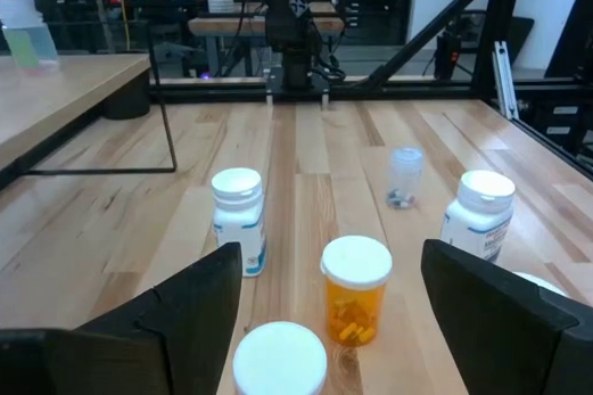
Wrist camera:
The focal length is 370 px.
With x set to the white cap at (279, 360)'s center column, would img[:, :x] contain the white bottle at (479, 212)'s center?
No
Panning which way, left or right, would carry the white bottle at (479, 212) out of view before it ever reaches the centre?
Left
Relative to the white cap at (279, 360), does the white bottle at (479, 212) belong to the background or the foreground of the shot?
The background
